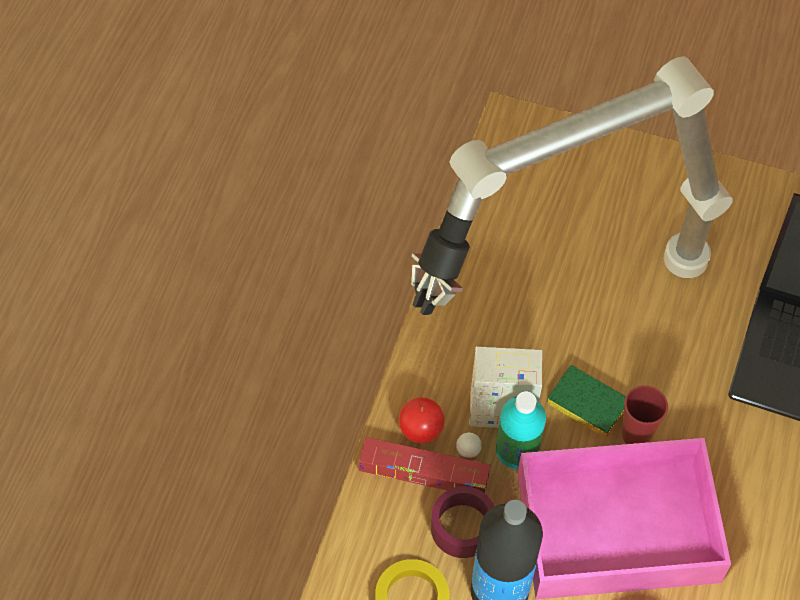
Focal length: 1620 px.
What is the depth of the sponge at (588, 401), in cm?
257.8
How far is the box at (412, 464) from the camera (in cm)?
249.9
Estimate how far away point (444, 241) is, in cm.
231.9
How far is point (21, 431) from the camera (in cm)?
348.5
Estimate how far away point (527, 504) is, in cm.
244.5
